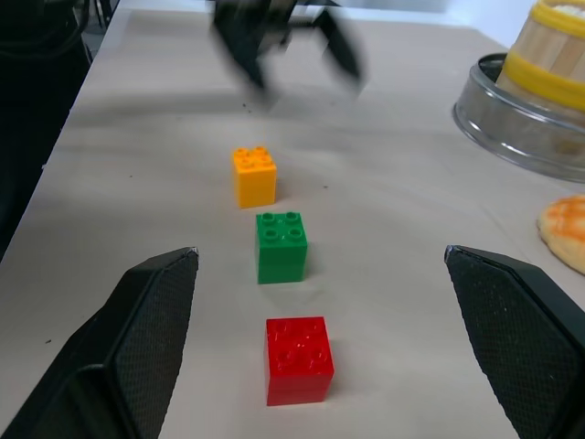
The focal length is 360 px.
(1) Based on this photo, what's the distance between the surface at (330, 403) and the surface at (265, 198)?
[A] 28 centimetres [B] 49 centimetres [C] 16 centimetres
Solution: [C] 16 centimetres
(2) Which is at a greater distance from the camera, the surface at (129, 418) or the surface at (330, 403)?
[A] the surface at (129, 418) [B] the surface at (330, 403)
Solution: [B] the surface at (330, 403)
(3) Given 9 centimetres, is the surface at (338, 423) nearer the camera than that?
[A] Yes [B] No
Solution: [B] No
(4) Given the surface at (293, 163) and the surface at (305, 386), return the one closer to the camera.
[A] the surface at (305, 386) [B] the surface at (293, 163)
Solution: [A] the surface at (305, 386)
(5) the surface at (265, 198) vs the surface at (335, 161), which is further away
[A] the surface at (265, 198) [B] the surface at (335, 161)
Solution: [B] the surface at (335, 161)
